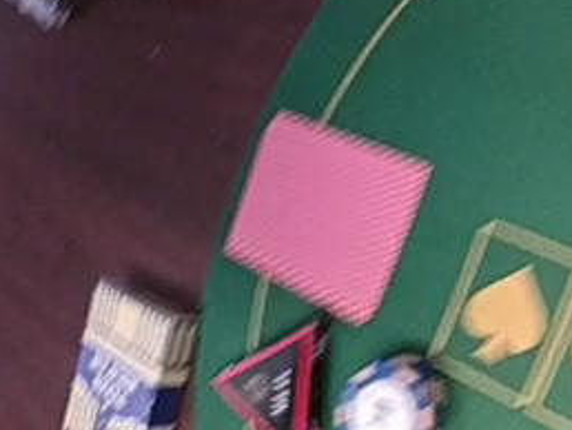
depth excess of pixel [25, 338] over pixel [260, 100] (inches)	4.5
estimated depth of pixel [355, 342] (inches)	12.2
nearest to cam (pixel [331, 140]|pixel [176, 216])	pixel [331, 140]
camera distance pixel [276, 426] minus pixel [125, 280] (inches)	-3.7
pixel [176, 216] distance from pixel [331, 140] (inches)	4.2
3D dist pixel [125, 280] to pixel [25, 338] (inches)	4.5
